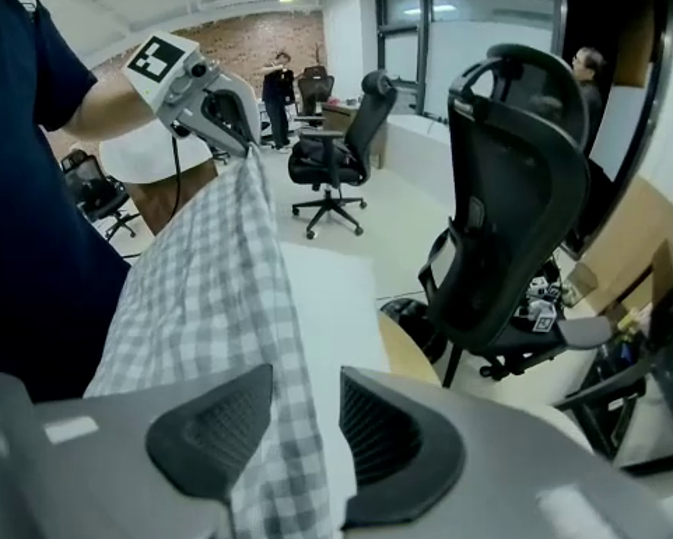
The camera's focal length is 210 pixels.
The Euclidean distance from the surface at (x=283, y=182) to the surface at (x=302, y=231) measures 0.97 meters.
As far as I can tell, the surface at (x=283, y=182) is 2.27 meters from the camera.
The surface at (x=322, y=216) and the surface at (x=344, y=245) differ in depth, and the closer of them is the surface at (x=344, y=245).
